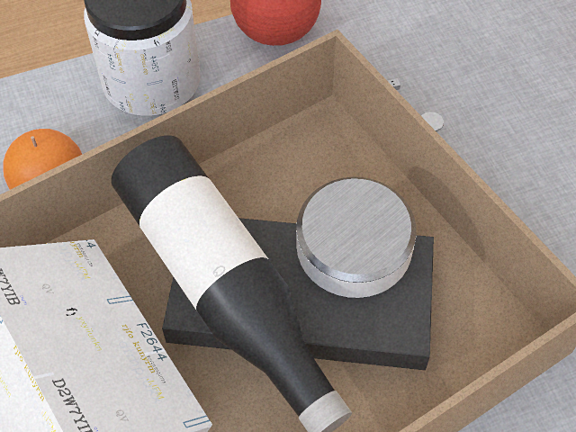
Please report the distance between the lens and the bottle at 225,274. Report lengths in cm. 57.9 cm
Quick one: depth of the can at 355,237? Report lengths in cm. 62.2 cm
Please tell me the depth of the coin at 434,120 as seen from the camera. Report lengths in cm. 76.0 cm
Tell me the distance between the bottle at 225,274 and the can at 355,237. Report lengths in cm. 10.1 cm
How far apart, point to point, are the coin at 434,120 and the point at 520,267? Report lengths in cm. 17.6 cm
Is the point at 228,12 set back farther from the camera than the point at 364,311? Return a boolean. true
Looking at this photo, is the point at 520,267 or the point at 377,163 farther from where the picture was taken? the point at 377,163
What's the distance from my viewpoint to the point at 96,168? Report lengths in cm. 66.2 cm
